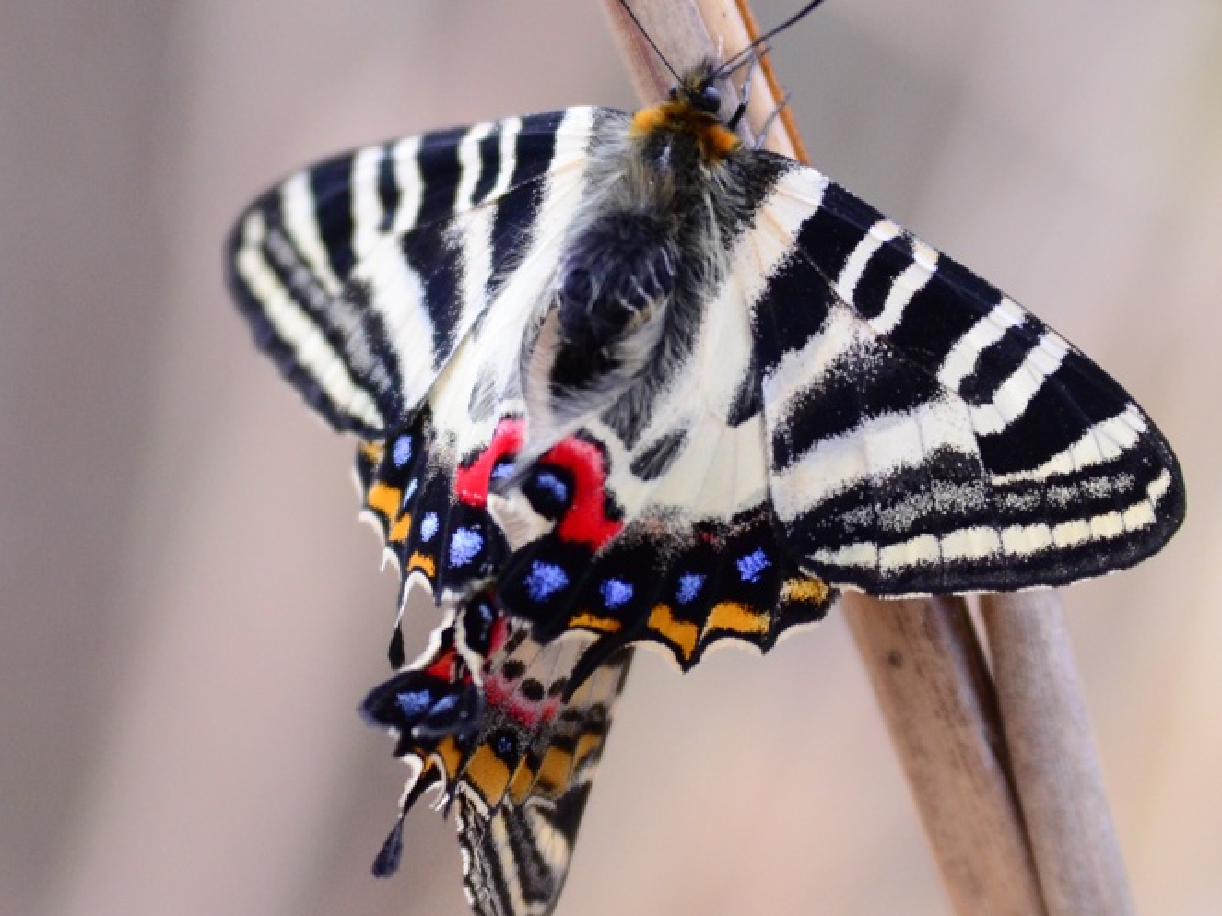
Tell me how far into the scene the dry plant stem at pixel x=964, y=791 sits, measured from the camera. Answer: 9.1 cm.
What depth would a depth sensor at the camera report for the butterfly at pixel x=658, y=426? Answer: 10.4 cm.
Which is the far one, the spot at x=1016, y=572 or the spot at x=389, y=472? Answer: The spot at x=389, y=472.
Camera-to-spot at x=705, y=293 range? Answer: 10.7 cm.
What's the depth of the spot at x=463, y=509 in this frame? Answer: 10.4 cm.
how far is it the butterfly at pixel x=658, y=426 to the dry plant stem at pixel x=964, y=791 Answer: 2.6 cm.
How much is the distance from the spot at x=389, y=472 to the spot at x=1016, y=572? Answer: 3.9 cm.
